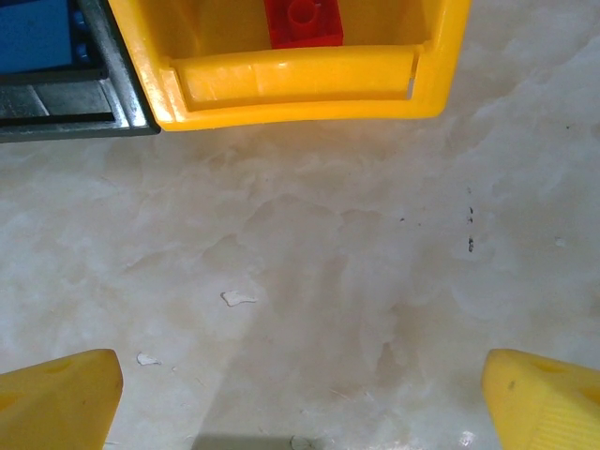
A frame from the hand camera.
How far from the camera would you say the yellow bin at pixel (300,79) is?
142 millimetres.
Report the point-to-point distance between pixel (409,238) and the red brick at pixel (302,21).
111 millimetres.
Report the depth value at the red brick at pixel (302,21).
164 millimetres.
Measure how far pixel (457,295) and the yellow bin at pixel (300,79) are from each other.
118 millimetres.
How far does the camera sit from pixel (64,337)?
180 millimetres.
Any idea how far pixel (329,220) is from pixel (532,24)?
139 millimetres.
